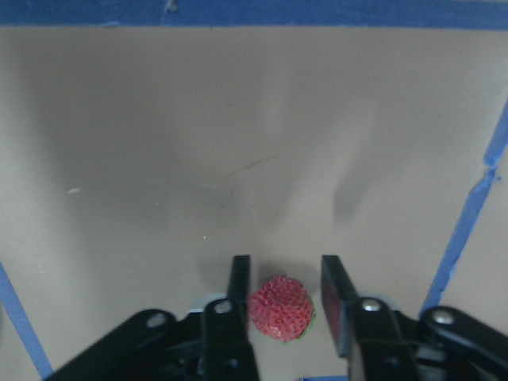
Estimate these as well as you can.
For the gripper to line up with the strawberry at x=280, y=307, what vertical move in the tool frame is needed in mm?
down 19 mm
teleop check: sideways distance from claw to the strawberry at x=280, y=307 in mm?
left 2 mm
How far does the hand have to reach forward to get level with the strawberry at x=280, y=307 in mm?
11 mm
